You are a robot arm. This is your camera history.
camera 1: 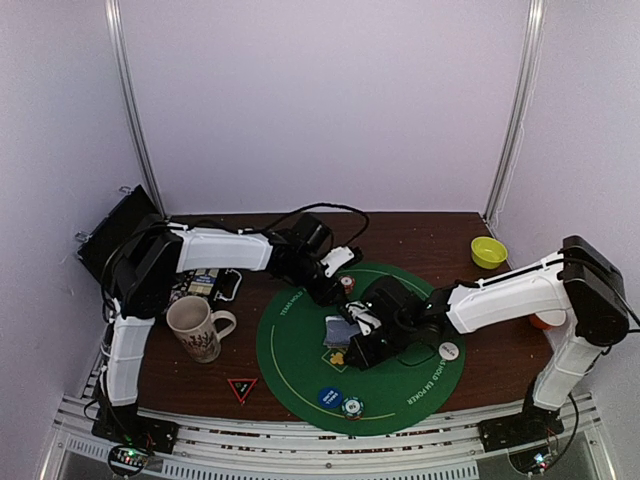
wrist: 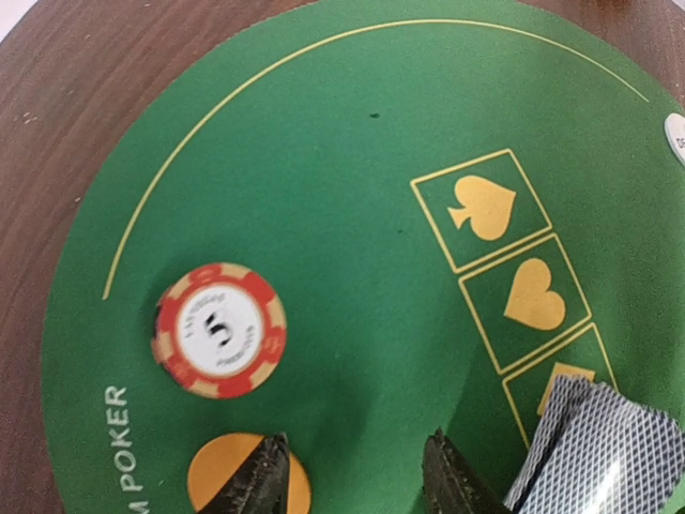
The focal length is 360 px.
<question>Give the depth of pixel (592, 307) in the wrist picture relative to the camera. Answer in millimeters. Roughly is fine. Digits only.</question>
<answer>140</answer>
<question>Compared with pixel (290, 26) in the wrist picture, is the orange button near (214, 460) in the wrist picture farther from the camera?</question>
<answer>no</answer>
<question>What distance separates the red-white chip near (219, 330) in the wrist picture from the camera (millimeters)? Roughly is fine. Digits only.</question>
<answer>99</answer>
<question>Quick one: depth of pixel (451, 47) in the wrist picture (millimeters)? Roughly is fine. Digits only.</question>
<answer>168</answer>
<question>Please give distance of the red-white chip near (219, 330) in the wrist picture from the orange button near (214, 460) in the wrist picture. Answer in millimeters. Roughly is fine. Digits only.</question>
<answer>59</answer>
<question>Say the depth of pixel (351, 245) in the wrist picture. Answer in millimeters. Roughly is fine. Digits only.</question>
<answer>141</answer>
